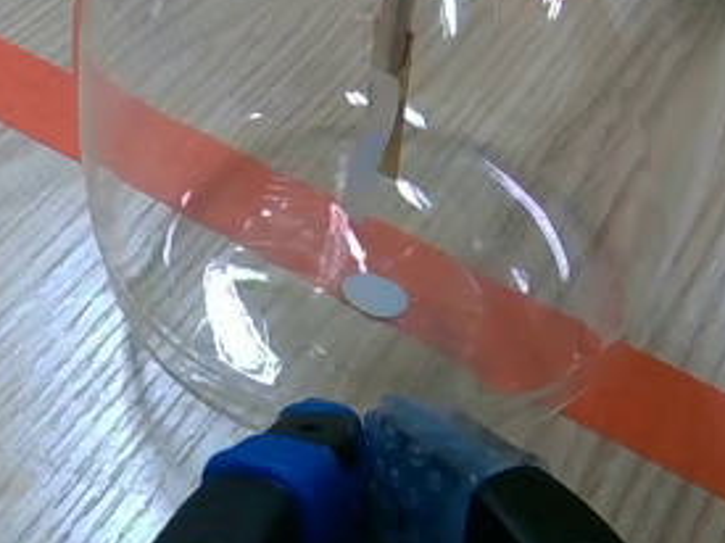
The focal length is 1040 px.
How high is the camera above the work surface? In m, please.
0.150 m.
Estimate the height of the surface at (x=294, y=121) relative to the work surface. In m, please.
0.000 m.
